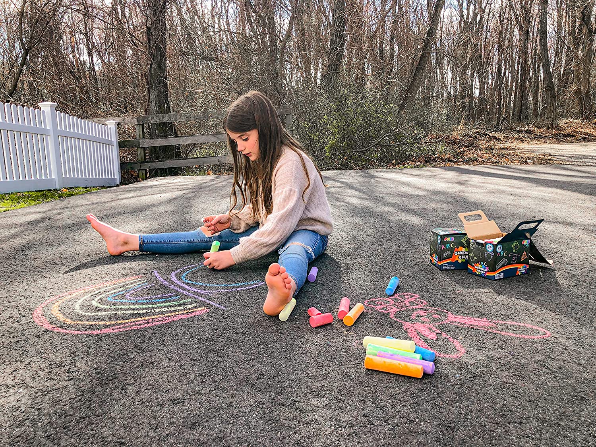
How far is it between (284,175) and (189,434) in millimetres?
1658

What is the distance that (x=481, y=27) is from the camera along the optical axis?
14.6 metres

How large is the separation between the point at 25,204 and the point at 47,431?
5.48 meters

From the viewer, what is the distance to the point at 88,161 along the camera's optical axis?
8219 millimetres

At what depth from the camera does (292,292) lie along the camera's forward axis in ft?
6.70

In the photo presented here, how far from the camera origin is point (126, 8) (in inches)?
416

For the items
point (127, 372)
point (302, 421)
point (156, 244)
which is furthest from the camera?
point (156, 244)

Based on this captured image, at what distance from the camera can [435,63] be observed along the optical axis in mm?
12891

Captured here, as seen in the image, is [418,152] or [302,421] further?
[418,152]

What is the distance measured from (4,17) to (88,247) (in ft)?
33.6

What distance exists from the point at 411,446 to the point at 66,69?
1248 cm

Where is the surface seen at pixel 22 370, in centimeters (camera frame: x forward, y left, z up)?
(164, 108, -58)

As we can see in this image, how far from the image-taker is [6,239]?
148 inches

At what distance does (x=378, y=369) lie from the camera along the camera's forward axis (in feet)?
5.23

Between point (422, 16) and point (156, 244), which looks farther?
point (422, 16)

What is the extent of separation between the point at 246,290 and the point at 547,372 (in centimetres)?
153

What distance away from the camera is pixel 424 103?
38.1ft

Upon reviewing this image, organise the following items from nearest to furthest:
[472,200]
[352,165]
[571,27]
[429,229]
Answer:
[429,229] → [472,200] → [352,165] → [571,27]

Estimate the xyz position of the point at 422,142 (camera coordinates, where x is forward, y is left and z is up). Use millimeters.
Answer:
(10133, -3011, 1956)

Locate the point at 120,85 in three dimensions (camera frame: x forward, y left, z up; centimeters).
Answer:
(1118, 475, 370)

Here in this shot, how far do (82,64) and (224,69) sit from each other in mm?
3968

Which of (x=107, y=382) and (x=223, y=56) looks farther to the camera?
(x=223, y=56)

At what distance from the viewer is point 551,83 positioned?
46.9ft
